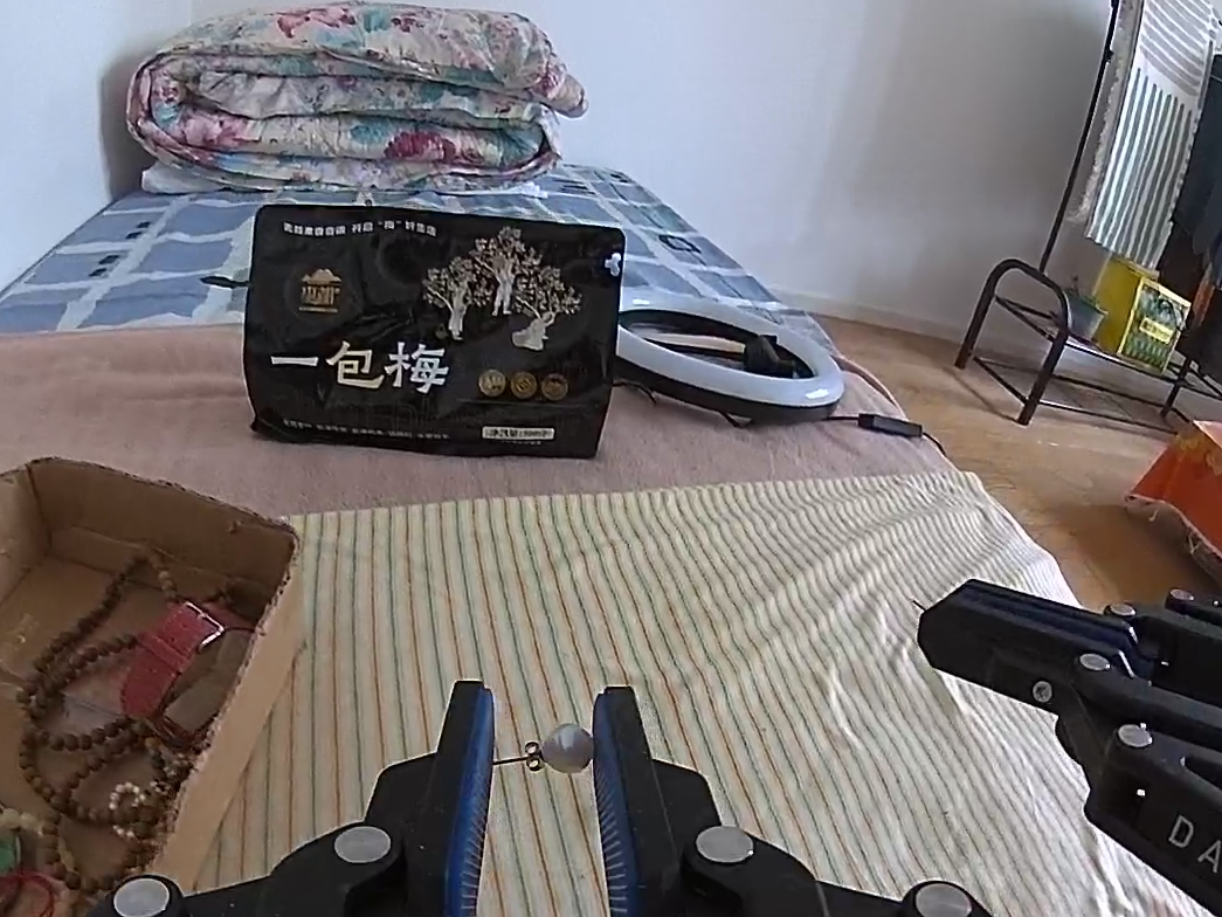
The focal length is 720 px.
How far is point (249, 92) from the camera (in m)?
0.912
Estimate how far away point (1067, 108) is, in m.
1.505
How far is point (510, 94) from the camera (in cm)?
100.0
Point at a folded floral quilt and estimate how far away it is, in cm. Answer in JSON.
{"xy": [354, 97], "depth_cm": 97.1}
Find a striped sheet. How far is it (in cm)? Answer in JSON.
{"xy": [770, 629], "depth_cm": 37.2}
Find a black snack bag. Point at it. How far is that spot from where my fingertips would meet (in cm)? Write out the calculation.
Where the fingertips would meet: at (536, 712), depth ≈ 13.1 cm
Black snack bag: at (436, 331), depth ≈ 43.8 cm
Forward = object depth - fingertip depth = 43.8 - 13.1 = 30.7 cm
Right of the fingertips ≈ -6.3 cm
Down from the fingertips ≈ -15.5 cm
Straight-line distance = sqrt(forward^2 + right^2 + down^2) = sqrt(30.7^2 + (-6.3)^2 + (-15.5)^2) = 35.0 cm
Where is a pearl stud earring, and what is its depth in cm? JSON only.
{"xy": [567, 749], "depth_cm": 12.2}
